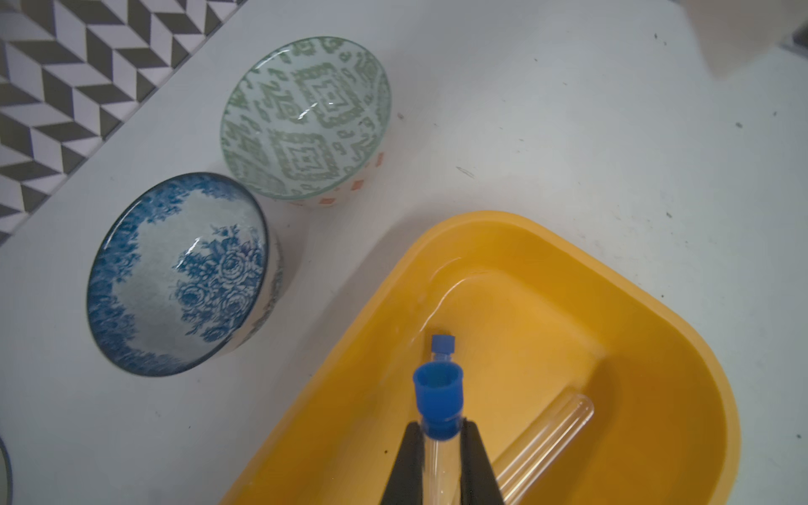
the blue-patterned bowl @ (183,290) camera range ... 20.4 cm.
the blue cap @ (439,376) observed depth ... 8.6 cm.
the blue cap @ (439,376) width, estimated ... 1.3 cm.
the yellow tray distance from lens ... 18.1 cm.
